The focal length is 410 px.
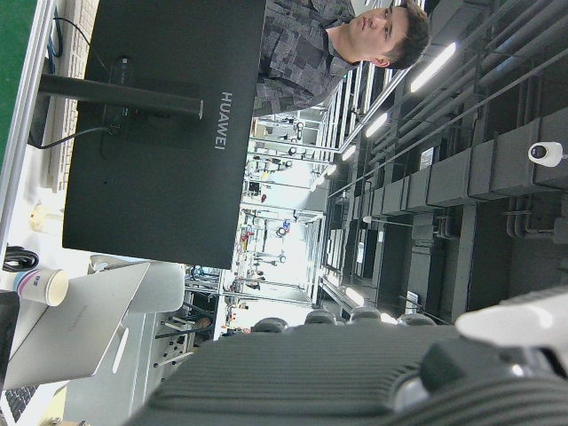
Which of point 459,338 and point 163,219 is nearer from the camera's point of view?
point 459,338

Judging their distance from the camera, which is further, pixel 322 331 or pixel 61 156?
pixel 61 156

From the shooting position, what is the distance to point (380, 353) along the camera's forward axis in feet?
0.322

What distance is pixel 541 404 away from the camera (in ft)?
0.212

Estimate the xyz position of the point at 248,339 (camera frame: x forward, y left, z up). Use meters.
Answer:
(0.105, 0.010, -0.032)

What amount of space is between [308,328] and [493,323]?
0.148ft

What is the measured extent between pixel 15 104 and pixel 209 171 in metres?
0.401

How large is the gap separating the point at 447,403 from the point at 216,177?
0.692 metres

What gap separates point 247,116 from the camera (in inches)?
29.13

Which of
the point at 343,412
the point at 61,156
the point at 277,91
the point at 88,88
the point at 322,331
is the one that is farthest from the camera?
the point at 277,91

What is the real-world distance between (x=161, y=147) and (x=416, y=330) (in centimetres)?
69.6

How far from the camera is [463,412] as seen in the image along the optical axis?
0.219ft

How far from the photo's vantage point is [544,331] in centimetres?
8.1

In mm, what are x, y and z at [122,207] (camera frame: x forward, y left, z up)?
(741, 294, 16)

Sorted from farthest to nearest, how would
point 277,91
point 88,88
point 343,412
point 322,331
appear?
point 277,91 → point 88,88 → point 322,331 → point 343,412

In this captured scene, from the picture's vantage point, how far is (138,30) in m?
0.743

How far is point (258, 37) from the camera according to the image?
74.2 cm

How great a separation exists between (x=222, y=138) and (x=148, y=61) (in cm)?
19.3

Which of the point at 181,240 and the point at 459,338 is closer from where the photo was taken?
the point at 459,338

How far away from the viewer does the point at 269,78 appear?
1.285m

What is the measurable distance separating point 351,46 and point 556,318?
1.277 m

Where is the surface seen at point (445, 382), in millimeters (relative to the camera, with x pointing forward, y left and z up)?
(76, -30, -31)

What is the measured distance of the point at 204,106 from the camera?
0.738 meters
